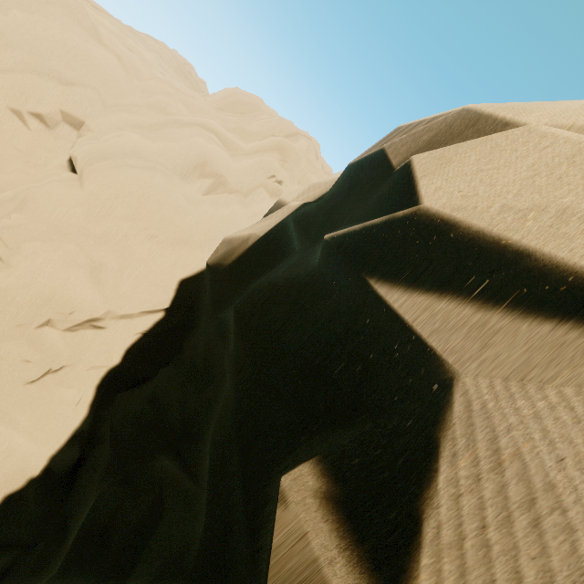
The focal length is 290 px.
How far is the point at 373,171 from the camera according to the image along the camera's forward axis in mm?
2514

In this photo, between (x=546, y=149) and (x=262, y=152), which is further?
(x=262, y=152)

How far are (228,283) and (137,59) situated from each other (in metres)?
11.2

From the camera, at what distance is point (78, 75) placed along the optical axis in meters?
9.55

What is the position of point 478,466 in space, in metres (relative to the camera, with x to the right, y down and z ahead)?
(0.53, 0.49, 0.83)

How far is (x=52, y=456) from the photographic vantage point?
25.3ft

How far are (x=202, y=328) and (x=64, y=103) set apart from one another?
28.3ft

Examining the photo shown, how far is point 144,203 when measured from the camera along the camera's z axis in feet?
27.0

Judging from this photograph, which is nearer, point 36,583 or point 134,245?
point 36,583

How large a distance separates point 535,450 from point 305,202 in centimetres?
506

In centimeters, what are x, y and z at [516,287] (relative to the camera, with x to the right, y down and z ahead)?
(80, -1, 104)

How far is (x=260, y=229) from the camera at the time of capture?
5.23 meters

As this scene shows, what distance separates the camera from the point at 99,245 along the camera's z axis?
25.6 ft

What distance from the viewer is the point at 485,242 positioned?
1135mm

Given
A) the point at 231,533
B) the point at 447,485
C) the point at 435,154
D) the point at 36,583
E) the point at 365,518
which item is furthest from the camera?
the point at 36,583

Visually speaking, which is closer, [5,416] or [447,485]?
[447,485]

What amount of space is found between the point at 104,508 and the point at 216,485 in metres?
2.52

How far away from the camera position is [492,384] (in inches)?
37.3

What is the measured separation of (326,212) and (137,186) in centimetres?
729

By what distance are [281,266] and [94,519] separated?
4.03 meters

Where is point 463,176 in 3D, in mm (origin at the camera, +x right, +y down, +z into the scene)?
(802, -541, 1369)

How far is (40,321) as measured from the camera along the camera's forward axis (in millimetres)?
7355

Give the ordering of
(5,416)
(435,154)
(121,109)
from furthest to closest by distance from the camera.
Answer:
1. (121,109)
2. (5,416)
3. (435,154)
